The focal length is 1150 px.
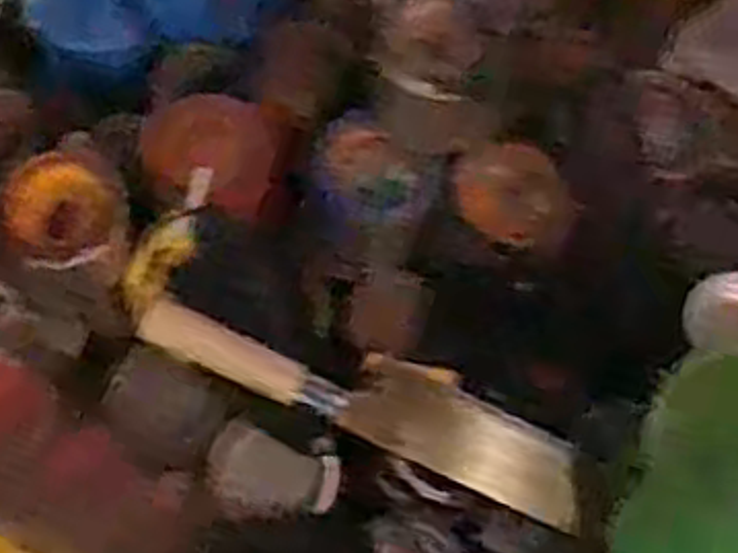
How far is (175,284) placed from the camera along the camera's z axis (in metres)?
0.683

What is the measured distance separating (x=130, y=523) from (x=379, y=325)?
7.41 inches

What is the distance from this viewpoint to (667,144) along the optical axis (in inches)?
28.51

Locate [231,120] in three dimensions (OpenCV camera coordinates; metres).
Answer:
(-0.084, -0.094, 0.691)

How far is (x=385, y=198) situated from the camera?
0.707 meters

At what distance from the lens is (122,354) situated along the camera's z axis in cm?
68.5

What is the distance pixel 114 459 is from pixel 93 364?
5.7 centimetres

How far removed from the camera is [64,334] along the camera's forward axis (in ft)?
2.218

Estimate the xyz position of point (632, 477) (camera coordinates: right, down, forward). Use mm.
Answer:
(130, 102, 655)

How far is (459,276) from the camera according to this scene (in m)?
0.715

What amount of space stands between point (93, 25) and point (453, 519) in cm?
41.6

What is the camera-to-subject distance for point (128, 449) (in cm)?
68.7

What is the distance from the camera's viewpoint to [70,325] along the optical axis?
26.63 inches

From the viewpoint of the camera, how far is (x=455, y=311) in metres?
0.716

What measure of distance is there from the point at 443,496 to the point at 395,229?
15.5 cm

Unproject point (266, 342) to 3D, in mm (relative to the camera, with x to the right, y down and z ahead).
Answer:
(-64, 39, 695)

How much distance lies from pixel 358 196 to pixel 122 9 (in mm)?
242
